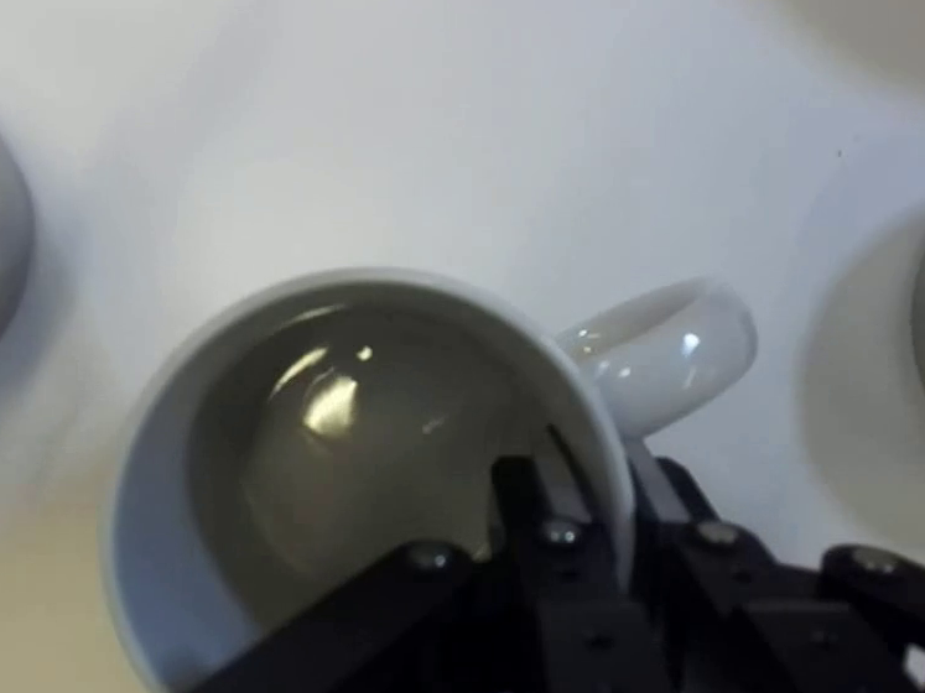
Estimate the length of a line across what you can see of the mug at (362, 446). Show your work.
Physical span ≈ 13.1 cm
Edges: (101, 527), (753, 325)
Apparent span = √((753 − 101)² + (527 − 325)²) = 683 px
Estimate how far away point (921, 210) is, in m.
0.24
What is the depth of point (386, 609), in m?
0.11
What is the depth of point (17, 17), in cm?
24.0
